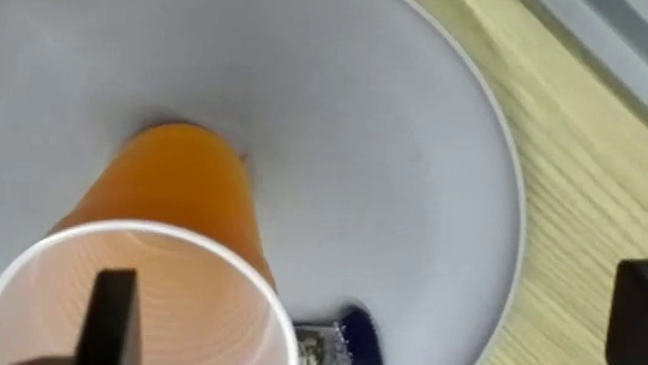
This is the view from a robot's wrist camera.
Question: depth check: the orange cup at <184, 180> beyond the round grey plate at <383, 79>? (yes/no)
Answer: no

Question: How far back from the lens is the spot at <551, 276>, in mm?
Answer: 387 millimetres

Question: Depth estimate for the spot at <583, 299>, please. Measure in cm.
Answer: 39.3 centimetres

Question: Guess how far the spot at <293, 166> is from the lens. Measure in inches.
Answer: 13.9 inches

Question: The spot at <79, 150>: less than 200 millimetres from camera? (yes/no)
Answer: no

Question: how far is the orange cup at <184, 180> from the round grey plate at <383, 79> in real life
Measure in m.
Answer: 0.098 metres

